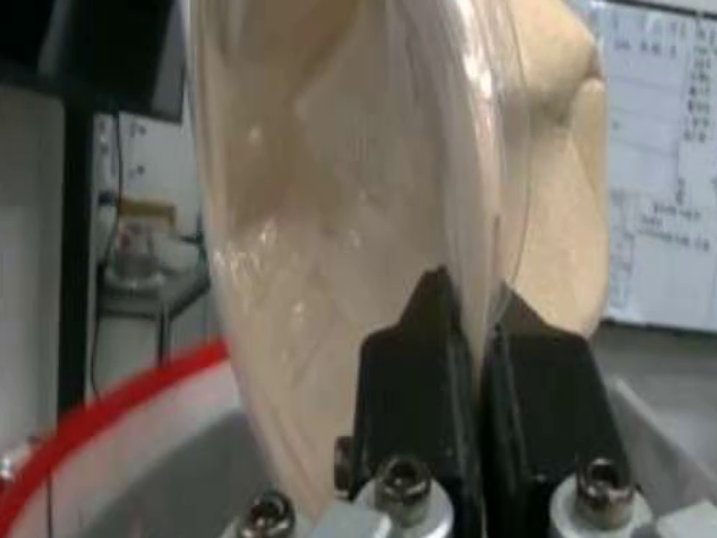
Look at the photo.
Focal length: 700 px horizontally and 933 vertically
Tell me whether the spot at column 284, row 207 is closer to the camera than the spot at column 660, row 353. Answer yes or no.
Answer: yes
Depth estimate for the spot at column 674, row 416, please.
Answer: 268 centimeters
What is the depth value of the spot at column 144, row 287?
Answer: 185 centimeters
What's the 3D distance the spot at column 284, row 207 to the spot at column 144, row 287?
Answer: 174 centimeters
The spot at column 73, row 241 and the spot at column 700, row 330: how much farther off is the second one?
Answer: 109 centimeters
